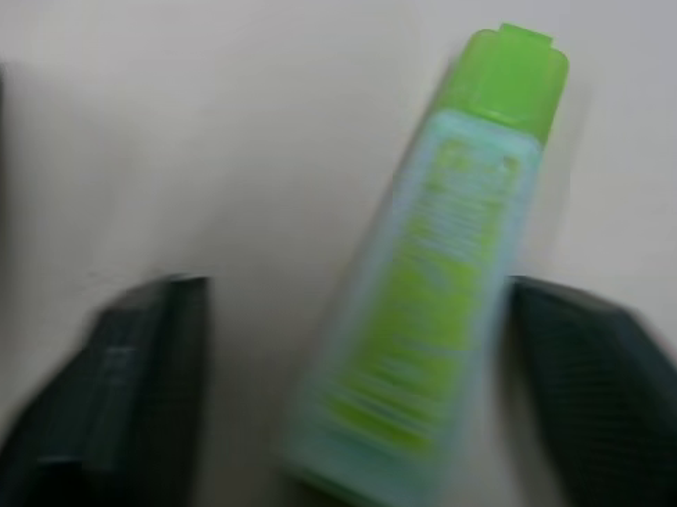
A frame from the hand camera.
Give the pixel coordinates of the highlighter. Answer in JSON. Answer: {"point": [434, 283]}
